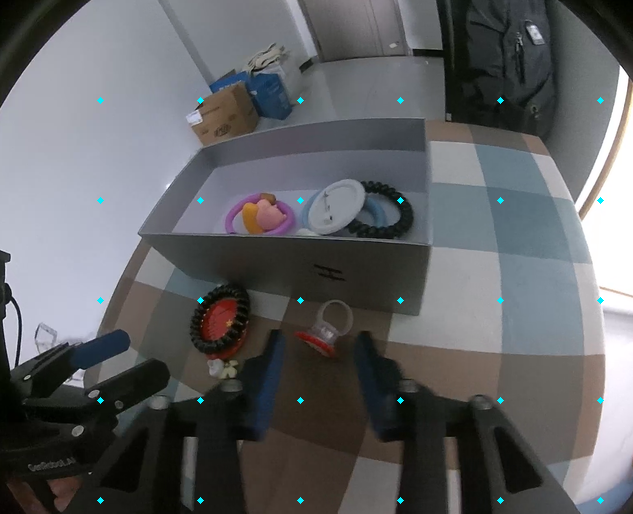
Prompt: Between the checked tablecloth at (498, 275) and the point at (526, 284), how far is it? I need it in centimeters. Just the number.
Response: 2.1

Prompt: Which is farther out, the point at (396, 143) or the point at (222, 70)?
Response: point at (222, 70)

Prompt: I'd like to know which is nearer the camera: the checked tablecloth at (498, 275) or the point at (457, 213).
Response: checked tablecloth at (498, 275)

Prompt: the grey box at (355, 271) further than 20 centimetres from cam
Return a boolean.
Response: false

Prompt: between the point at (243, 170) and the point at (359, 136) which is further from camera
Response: point at (243, 170)

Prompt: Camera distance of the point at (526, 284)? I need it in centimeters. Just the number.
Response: 10.9

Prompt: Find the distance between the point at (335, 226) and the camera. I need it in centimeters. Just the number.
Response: 14.6

